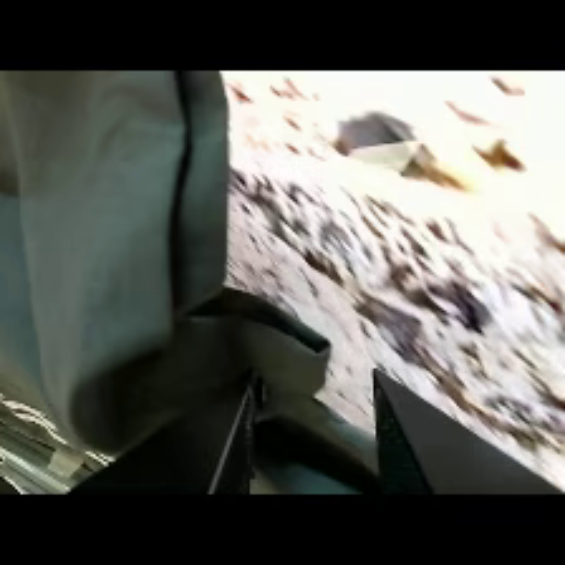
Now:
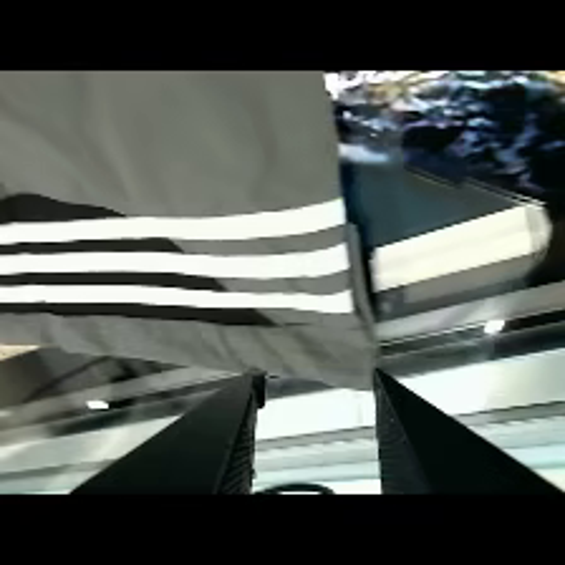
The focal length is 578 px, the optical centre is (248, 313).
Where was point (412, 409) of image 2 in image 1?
on the gripper
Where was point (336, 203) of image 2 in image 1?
out of view
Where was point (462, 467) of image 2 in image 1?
on the gripper
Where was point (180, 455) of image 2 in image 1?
on the gripper
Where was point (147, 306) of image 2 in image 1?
out of view
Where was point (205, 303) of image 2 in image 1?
out of view
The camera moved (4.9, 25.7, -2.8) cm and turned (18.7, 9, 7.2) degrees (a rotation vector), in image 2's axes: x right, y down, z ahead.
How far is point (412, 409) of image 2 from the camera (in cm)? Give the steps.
In image 1: it moves with the camera, so can't triangulate
Depth ≈ 13.3 cm
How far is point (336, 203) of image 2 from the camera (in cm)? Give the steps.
In image 1: out of view, so can't triangulate
Depth ≈ 22.1 cm
